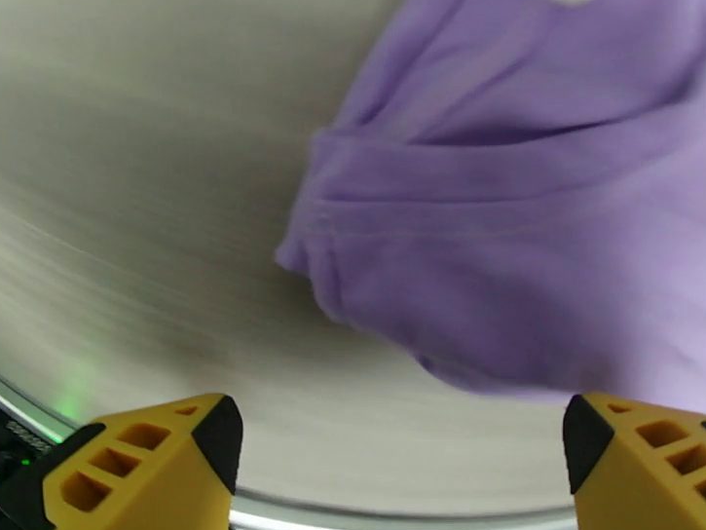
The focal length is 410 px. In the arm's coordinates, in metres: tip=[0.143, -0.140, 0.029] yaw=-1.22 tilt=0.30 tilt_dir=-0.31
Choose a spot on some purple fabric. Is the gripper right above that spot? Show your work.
Purple fabric: pixel (531, 205)
Going straight down, the gripper lands at: (378, 376)
Error right in the image ≈ 0.036 m
Error up in the image ≈ 0.051 m
Image right, in the arm's axes = (cos(yaw), sin(yaw)) = (cos(-1.22), sin(-1.22)) = (0.344, -0.939)
Image up, in the arm's axes = (-sin(yaw), cos(yaw)) = (0.939, 0.344)
Move = error right · image right + error up · image up = 0.036 · (0.344, -0.939) + 0.051 · (0.939, 0.344) = (0.060, -0.016) m
Goal = tip + move = (0.143, -0.140) + (0.060, -0.016) = (0.203, -0.156) m
Distance to move = √(0.060² + (-0.016)²) = 0.062 m
Lined up (within 0.02 m)? 0.062 ≥ 0.02, so no
